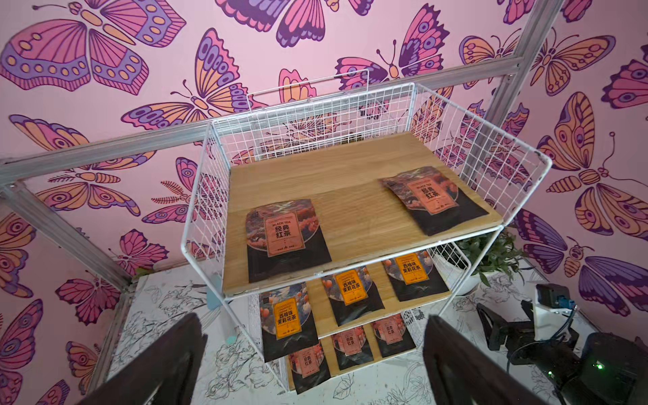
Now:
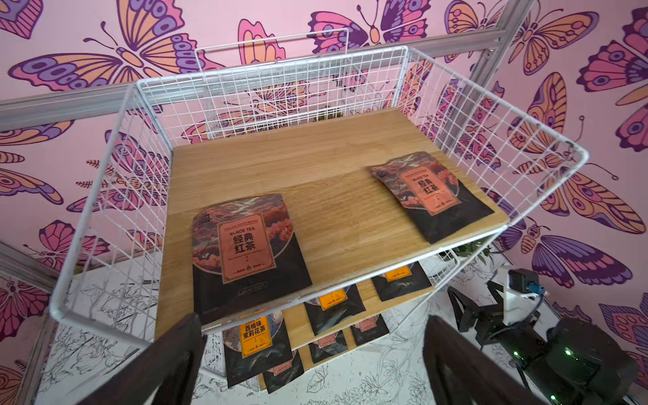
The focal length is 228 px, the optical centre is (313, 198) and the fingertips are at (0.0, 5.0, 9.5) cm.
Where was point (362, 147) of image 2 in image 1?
[377, 164]
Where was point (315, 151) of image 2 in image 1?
[338, 167]
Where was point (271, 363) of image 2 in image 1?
[301, 345]
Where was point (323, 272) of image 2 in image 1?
[340, 253]
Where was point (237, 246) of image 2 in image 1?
[278, 233]
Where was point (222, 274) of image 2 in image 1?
[267, 251]
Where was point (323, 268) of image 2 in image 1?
[340, 251]
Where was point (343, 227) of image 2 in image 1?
[358, 223]
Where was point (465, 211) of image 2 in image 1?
[461, 211]
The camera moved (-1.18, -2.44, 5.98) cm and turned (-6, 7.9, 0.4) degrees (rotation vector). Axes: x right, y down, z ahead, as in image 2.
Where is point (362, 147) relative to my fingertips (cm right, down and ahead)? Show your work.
Match in image 1: (377, 164)
Lens distortion: small
With the camera's turn undone = (377, 164) rotated by (6, -7.9, -0.4) degrees = (345, 140)
Shift in x = 345 − 362 = -17 px
Pixels from centre = 345 − 313 = 32 px
Depth = (focal length × move right − pixels from centre × move ahead) / shift = (228 × (-1.18) − 32 × 5.98) / (-17) = (-269.04 − 191.36) / (-17) = -460.4 / (-17) = 27.1 cm
Right of the camera ≈ 5.8 cm
Down from the camera ≈ -5.6 cm
From the fingertips = (right, down, depth) − fingertips = (5.8, -5.6, 27.1) − (0.0, 5.0, 9.5) = (5.8, -10.6, 17.6) cm
Between the fingers? no
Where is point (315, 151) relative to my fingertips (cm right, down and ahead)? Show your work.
Match in image 1: (338, 167)
Lens distortion: small
With the camera's turn undone = (338, 167) rotated by (6, -7.9, -0.4) degrees = (306, 142)
Shift in x = 306 − 315 = -9 px, too small to triangulate
Depth by eye ≈ 25.7 cm
Right of the camera ≈ 0.2 cm
Down from the camera ≈ -5.0 cm
From the fingertips = (right, down, depth) − fingertips = (0.2, -5.0, 25.7) − (0.0, 5.0, 9.5) = (0.2, -10.0, 16.2) cm
Between the fingers? no
